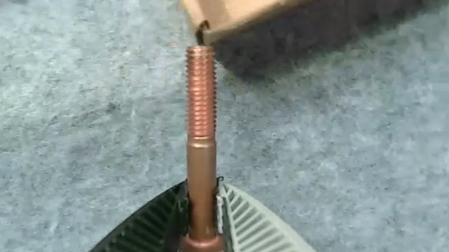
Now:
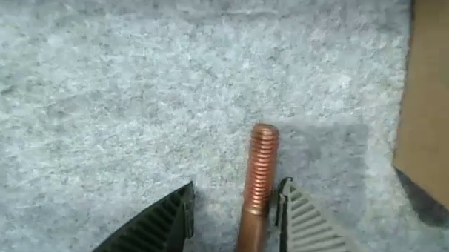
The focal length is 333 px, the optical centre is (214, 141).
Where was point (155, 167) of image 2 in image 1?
[41, 114]
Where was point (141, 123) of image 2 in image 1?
[20, 84]
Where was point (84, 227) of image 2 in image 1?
[11, 181]
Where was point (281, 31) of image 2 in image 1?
out of view
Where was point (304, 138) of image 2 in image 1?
[132, 52]
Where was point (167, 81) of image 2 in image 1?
[26, 49]
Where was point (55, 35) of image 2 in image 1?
out of view
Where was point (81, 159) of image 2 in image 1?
out of view
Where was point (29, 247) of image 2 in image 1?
out of view
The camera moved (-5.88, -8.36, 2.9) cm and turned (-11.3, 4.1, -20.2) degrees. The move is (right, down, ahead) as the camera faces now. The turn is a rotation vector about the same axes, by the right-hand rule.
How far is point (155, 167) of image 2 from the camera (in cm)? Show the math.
In image 1: (41, 114)
Lens distortion: small
Without the rotation = (41, 114) rotated by (11.3, -4.1, 20.2) degrees = (33, -25)
Shift in y = -25 − 167 = -192 px
Pixels from centre = -25 − 141 = -166 px
Depth = (focal length × move down − pixels from centre × move ahead) ÷ shift = (333 × (-8.36) − (-166) × 2.9) ÷ (-192) = (-2783.88 − (-481.4)) ÷ (-192) = -2302.48 ÷ (-192) = 12.0 cm
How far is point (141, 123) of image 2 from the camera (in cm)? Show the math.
In image 1: (20, 84)
Lens distortion: small
Without the rotation = (20, 84) rotated by (11.3, -4.1, 20.2) degrees = (18, -68)
Shift in y = -68 − 123 = -191 px
Pixels from centre = -68 − 141 = -209 px
Depth = (focal length × move down − pixels from centre × move ahead) ÷ shift = (333 × (-8.36) − (-209) × 2.9) ÷ (-191) = (-2783.88 − (-606.1)) ÷ (-191) = -2177.78 ÷ (-191) = 11.4 cm
